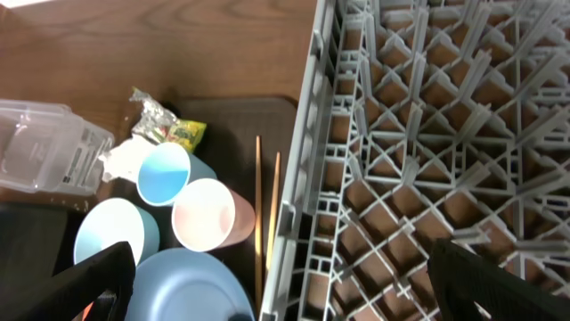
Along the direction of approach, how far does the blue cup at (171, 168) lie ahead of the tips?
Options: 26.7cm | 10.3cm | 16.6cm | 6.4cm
26.7cm
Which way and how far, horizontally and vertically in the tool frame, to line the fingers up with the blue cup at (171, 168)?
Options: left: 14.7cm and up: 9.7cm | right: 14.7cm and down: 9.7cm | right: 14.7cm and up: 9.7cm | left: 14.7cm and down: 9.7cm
left: 14.7cm and down: 9.7cm
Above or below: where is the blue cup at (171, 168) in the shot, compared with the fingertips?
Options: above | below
above
